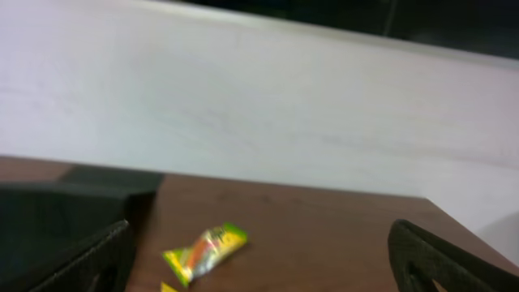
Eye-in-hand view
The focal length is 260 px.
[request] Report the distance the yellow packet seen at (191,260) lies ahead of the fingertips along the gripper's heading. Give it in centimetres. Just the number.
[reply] 17.7
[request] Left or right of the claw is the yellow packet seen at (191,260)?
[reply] left
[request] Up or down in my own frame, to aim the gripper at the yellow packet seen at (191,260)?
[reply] down
